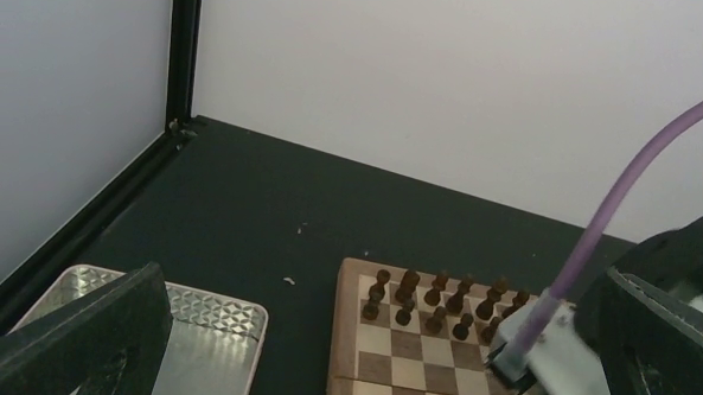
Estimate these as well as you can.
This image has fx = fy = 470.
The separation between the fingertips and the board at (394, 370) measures 14.1 in.
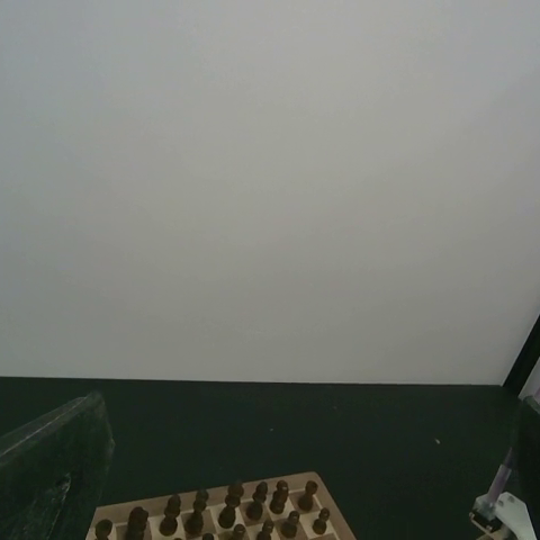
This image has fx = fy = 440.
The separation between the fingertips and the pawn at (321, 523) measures 17.3 in.
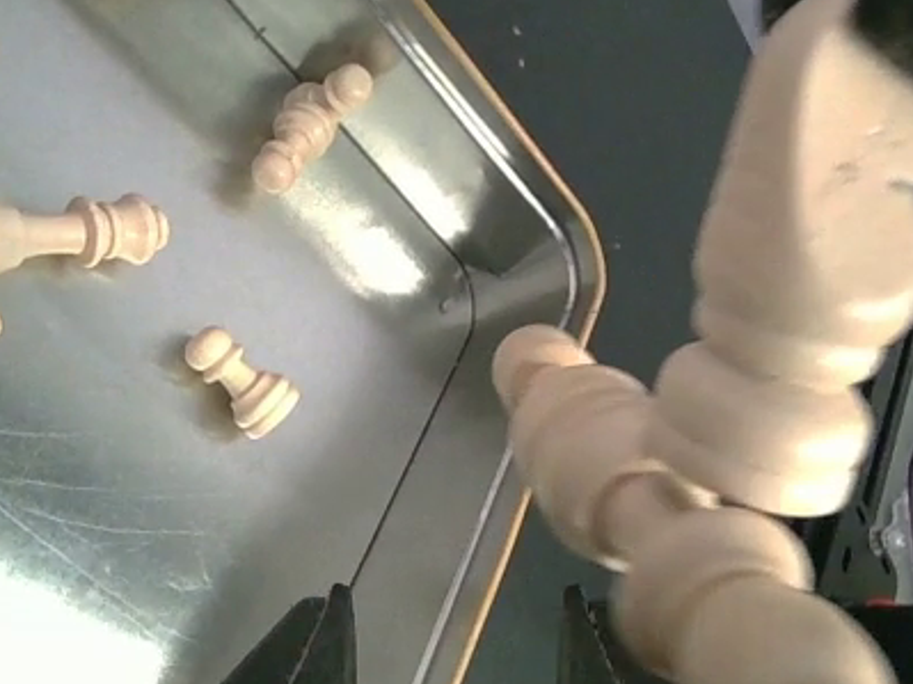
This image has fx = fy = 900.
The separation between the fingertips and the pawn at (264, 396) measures 5.0 in.
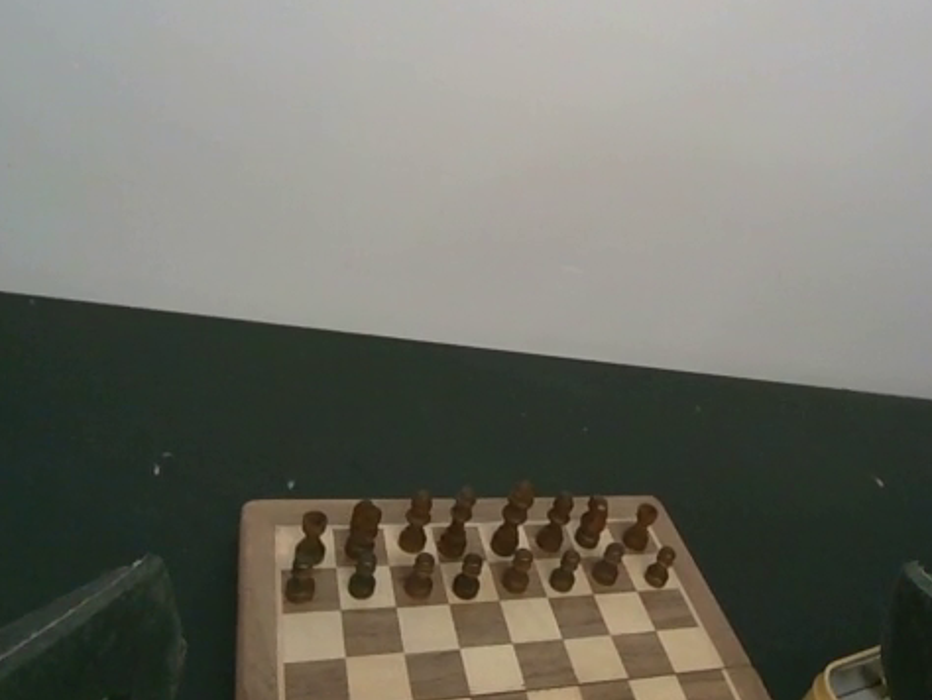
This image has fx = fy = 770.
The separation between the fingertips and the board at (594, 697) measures 13.9 in.
